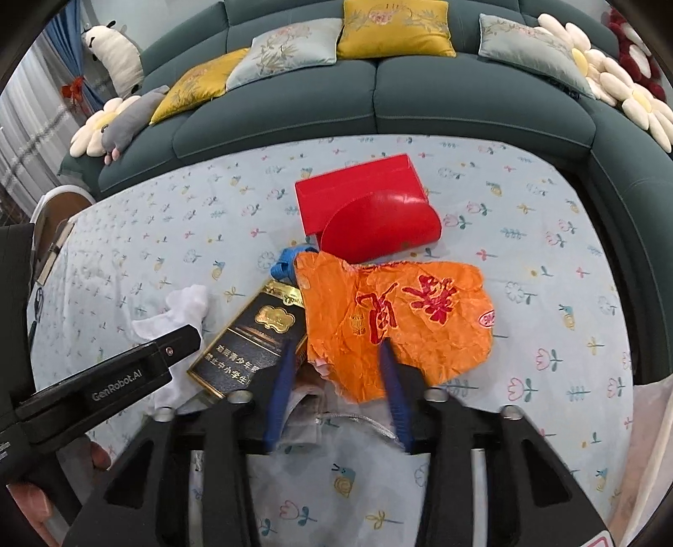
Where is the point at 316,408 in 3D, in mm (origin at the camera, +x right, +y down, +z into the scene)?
(-13, 73, 139)

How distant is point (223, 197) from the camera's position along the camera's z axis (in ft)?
0.897

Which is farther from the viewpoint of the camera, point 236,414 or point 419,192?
point 419,192

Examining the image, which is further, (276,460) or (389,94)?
(389,94)

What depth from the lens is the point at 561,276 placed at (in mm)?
149

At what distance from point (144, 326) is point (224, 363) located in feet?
0.399

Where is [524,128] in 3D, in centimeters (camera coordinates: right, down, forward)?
(49.6, -41.0, 46.8)

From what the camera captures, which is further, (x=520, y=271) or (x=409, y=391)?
(x=520, y=271)

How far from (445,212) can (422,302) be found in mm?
104

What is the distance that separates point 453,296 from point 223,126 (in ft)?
2.668

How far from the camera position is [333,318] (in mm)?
134

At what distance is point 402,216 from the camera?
6.59 inches

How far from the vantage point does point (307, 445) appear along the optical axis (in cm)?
13.4

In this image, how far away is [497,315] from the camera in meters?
0.149

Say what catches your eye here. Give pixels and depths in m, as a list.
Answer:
- red box (358, 202): 0.166 m
- orange bag (395, 320): 0.136 m
- curled red sheet (379, 227): 0.170 m

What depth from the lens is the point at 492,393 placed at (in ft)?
0.417

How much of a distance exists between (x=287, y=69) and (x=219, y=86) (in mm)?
282

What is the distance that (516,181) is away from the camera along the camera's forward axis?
205 millimetres
